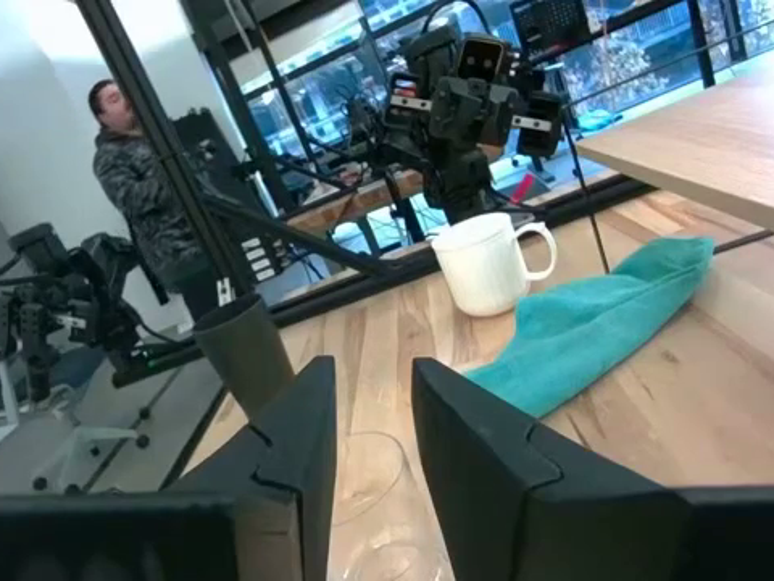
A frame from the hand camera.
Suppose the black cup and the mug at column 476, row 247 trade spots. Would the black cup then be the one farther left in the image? No.
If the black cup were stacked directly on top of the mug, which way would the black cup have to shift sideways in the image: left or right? Right.
